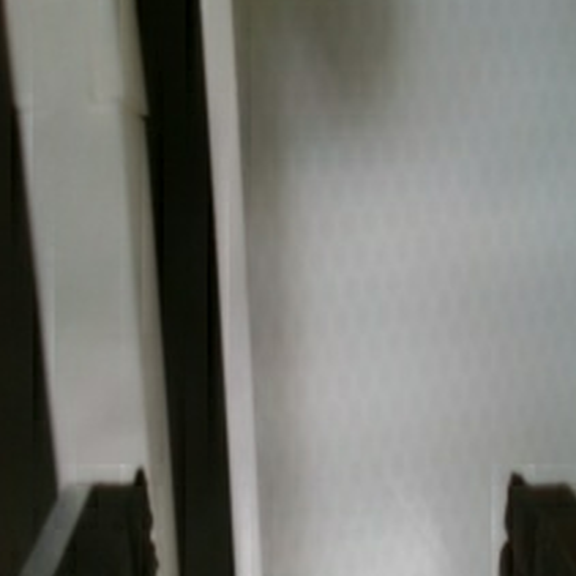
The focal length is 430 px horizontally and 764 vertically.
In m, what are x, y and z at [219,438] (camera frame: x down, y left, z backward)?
(0.026, 0.021, -0.134)

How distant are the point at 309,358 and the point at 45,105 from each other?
3.15 inches

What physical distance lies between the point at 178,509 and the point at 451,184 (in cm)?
10.3

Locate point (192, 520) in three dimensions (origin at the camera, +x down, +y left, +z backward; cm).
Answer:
(4.1, 3.0, -13.6)

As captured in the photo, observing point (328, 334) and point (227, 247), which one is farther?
point (328, 334)

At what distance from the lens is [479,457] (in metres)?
0.146

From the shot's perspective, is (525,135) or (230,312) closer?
(230,312)

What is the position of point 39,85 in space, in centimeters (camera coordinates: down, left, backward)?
(-2.5, 5.4, -9.5)

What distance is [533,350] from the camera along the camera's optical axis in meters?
0.146

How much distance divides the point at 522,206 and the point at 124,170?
122 mm

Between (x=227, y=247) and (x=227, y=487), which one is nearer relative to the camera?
(x=227, y=247)

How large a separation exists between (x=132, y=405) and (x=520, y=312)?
0.122 metres

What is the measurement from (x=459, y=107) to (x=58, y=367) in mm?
120

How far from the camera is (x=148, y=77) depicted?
12.4cm

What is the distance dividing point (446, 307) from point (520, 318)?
27 mm

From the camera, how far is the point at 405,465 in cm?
14.3

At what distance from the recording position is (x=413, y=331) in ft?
0.458

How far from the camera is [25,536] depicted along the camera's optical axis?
12.9cm

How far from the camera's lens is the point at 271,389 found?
13.5 centimetres

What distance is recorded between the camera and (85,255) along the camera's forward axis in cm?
10.0

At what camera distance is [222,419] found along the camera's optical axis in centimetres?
13.4
